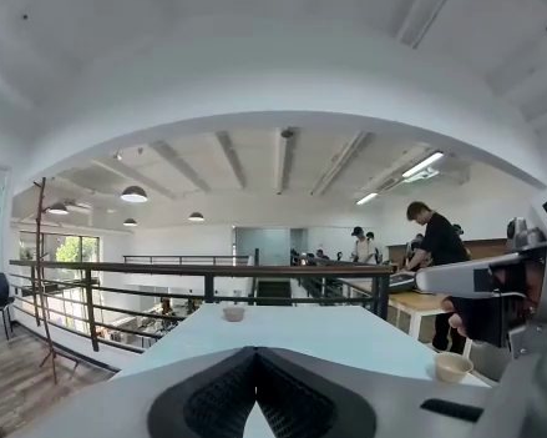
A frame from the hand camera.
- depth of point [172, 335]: 0.6 m
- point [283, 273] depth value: 1.2 m
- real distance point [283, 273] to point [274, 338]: 0.6 m
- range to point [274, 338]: 0.6 m
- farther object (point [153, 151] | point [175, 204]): point [175, 204]
